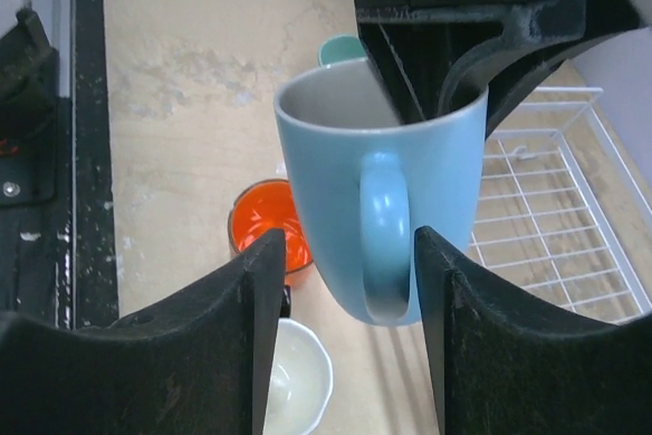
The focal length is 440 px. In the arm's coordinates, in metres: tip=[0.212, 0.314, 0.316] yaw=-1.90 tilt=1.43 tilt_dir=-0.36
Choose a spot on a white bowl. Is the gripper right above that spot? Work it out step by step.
White bowl: pixel (295, 377)
Going straight down, the gripper lands at: (349, 234)
Error right in the picture ≈ 0.015 m (as if seen from straight overhead; perspective puts the point's pixel left of the landing spot)
Error up in the picture ≈ -0.011 m
Picture right, in the arm's axes = (cos(yaw), sin(yaw)) = (cos(-1.90), sin(-1.90)) = (-0.323, -0.946)
Picture up, in the arm's axes = (-sin(yaw), cos(yaw)) = (0.946, -0.323)
Move = error right * picture right + error up * picture up = 0.015 * (-0.323, -0.946) + (-0.011) * (0.946, -0.323) = (-0.015, -0.011) m
Target = tip + move = (0.212, 0.314) + (-0.015, -0.011) = (0.197, 0.303) m
Length of the move = sqrt((-0.015)^2 + (-0.011)^2) = 0.019 m
Lined up (within 0.02 m)? 0.019 < 0.02, so yes
